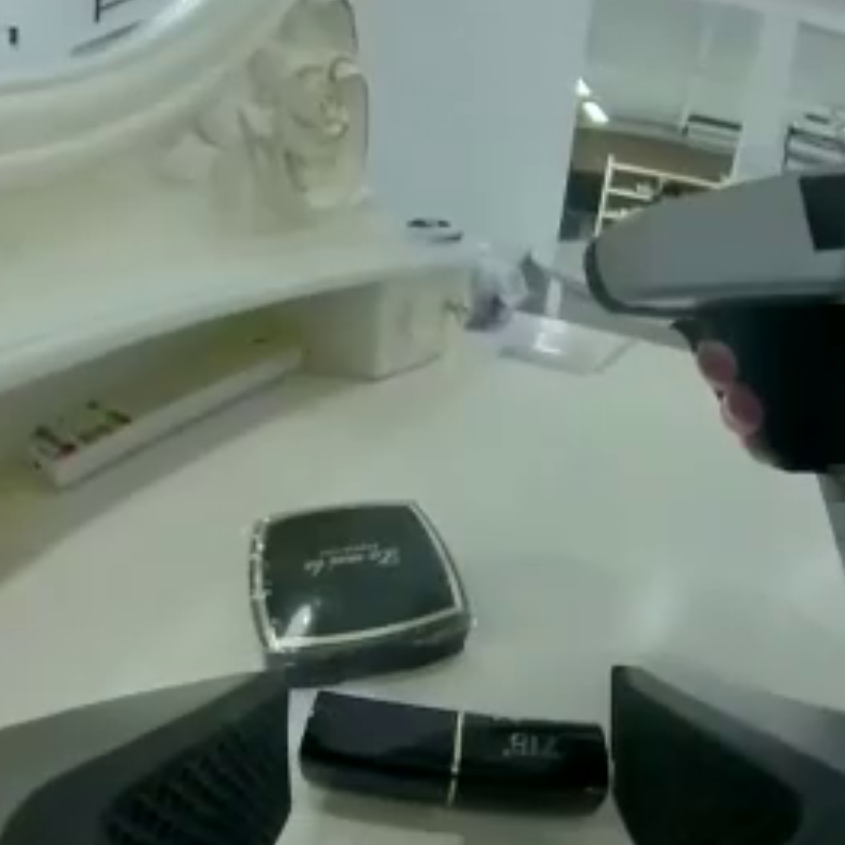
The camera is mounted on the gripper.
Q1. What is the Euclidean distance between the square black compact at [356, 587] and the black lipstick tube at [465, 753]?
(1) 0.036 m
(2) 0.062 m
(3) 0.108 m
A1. 2

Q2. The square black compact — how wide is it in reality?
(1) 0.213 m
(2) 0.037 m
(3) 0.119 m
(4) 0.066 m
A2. 4

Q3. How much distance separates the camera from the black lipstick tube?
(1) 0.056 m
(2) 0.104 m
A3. 2

